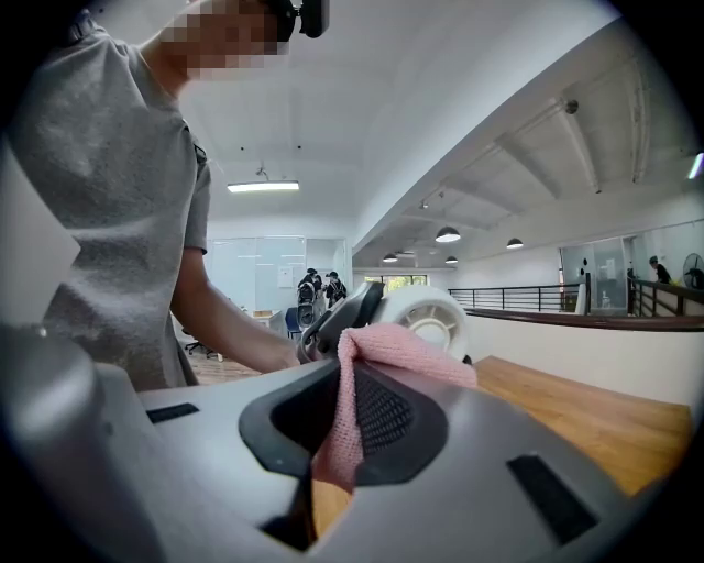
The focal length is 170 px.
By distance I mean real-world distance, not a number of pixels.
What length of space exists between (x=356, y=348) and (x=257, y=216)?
13.201 feet

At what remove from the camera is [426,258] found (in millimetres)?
5738

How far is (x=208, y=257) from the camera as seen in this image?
9.780 ft

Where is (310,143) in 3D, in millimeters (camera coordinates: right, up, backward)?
(-749, 2447, -2454)

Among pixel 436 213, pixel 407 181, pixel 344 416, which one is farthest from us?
pixel 436 213

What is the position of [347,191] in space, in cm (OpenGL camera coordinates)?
(-12.7, 207.3, -366.7)

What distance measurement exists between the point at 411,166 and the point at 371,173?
53.64 inches

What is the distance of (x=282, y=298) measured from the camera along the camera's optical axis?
337.9 centimetres

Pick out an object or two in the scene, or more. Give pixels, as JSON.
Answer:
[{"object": "cloth", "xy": [402, 350]}]

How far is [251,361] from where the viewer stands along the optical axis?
23.9 centimetres

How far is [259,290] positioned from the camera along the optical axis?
3262 mm

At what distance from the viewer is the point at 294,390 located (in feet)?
0.207

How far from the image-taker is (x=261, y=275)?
3277 mm

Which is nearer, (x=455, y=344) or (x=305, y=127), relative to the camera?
(x=455, y=344)

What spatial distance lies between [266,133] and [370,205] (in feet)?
7.381

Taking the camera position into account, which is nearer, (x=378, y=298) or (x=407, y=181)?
(x=378, y=298)

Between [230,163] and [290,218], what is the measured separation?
1782 millimetres

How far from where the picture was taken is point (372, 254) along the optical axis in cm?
565.7
